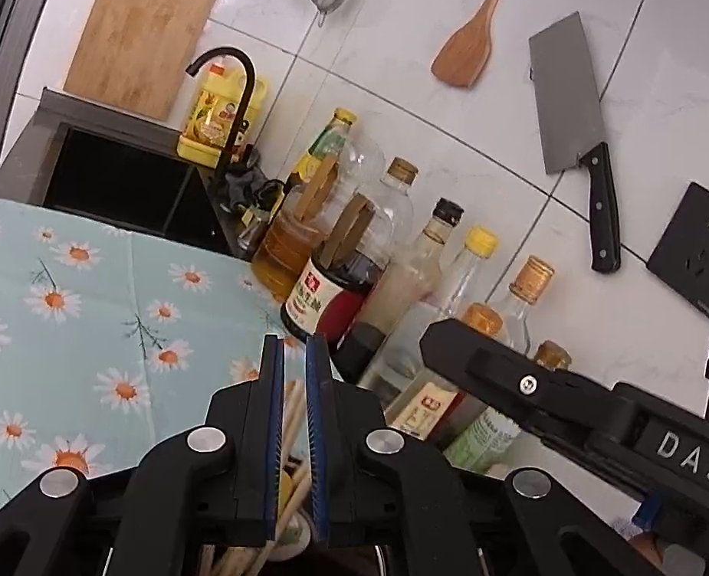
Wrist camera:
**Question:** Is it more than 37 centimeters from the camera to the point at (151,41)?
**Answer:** Yep

